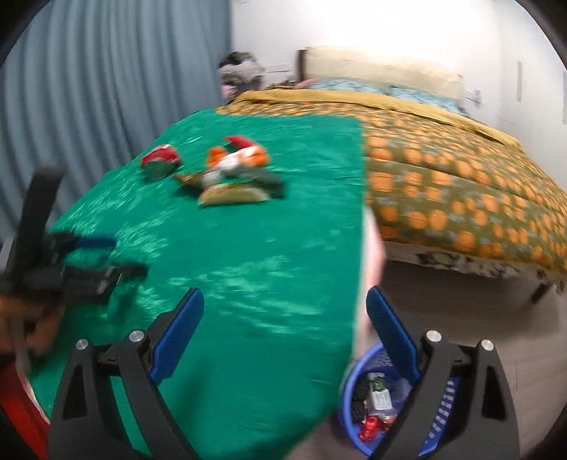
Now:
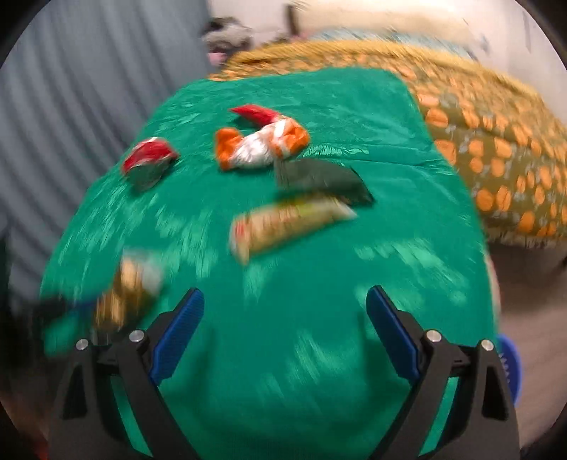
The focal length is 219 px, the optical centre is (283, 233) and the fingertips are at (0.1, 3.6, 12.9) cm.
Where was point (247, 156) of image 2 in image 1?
[225, 165]
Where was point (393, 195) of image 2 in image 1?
[305, 193]
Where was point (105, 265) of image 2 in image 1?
[115, 218]
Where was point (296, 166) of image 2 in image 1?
[251, 174]
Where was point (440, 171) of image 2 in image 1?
[351, 183]
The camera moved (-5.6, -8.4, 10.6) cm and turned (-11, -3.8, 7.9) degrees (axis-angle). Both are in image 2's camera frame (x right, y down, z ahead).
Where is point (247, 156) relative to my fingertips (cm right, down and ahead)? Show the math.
In image 1: (225, 165)
Lens distortion: too large to triangulate
Estimated depth ≈ 22.0 cm
Right of the camera ≈ -3.8 cm
Down from the camera ≈ -8.1 cm
From the fingertips = (right, down, depth) - fingertips = (-3.8, -8.1, 22.0) - (0.1, 3.6, 12.9) = (-3.9, -11.7, 9.1) cm
Between the fingers? no
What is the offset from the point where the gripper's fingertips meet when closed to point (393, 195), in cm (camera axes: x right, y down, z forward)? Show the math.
In image 1: (305, 193)
Lens distortion: too large to triangulate
Estimated depth ≈ 17.5 cm
Right of the camera ≈ 9.8 cm
Down from the camera ≈ -3.4 cm
From the fingertips = (right, down, depth) - fingertips = (9.8, -3.4, 17.5) - (0.1, 3.6, 12.9) = (9.7, -7.0, 4.6) cm
Between the fingers? no
